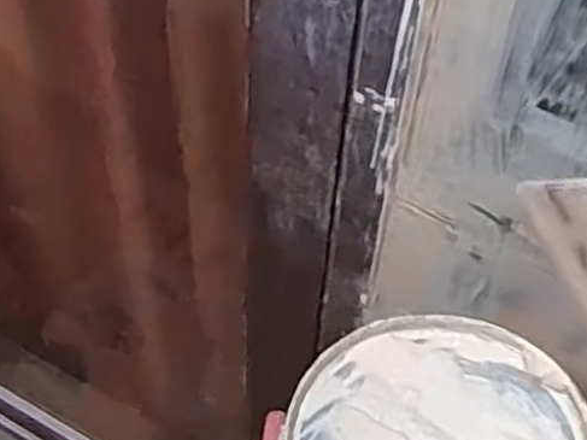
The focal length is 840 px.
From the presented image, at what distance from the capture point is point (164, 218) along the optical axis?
1104 mm

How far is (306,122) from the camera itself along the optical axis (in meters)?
0.556

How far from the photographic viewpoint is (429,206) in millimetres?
533

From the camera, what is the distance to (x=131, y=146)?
102.3 cm

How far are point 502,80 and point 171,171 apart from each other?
65.1cm

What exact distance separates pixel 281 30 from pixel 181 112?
1.642 ft

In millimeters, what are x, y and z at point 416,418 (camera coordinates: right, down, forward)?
(64, 104, 427)

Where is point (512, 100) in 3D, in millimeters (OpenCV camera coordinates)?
(113, -59, 456)

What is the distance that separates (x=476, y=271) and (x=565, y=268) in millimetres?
173

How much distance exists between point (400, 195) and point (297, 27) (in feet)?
0.393

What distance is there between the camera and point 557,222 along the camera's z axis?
35.5 cm

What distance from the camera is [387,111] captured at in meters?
0.506

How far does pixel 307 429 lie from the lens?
0.429 metres

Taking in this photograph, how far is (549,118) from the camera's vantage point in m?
0.452

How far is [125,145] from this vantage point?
1.019 m

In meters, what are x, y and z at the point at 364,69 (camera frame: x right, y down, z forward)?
(0.040, -0.083, 0.499)
